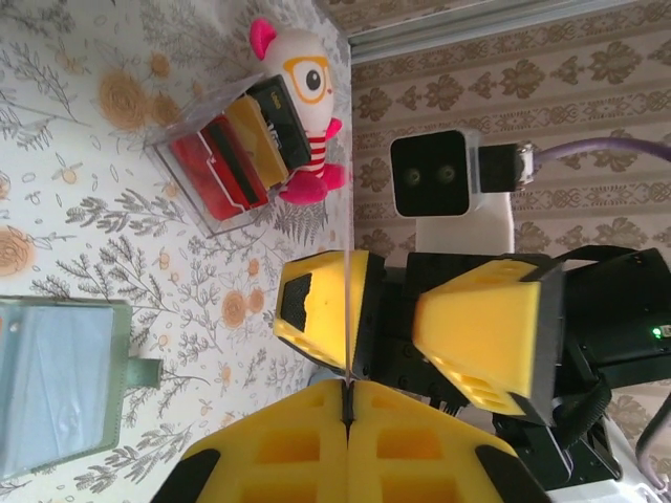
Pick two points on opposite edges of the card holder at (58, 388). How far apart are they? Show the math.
Actual span ≈ 10.5 cm
Edge pixels: (81, 301), (81, 456)
Apparent span = 456 - 301 = 155 px
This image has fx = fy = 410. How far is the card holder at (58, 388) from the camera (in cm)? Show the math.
Depth = focal length × actual span / apparent span = 410 × 10.5 / 155 = 27.8 cm
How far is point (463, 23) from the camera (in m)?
0.72
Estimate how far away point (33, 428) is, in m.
0.24
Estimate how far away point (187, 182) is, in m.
0.37
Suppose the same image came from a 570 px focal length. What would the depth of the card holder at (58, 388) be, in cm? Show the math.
Depth = focal length × actual span / apparent span = 570 × 10.5 / 155 = 38.6 cm
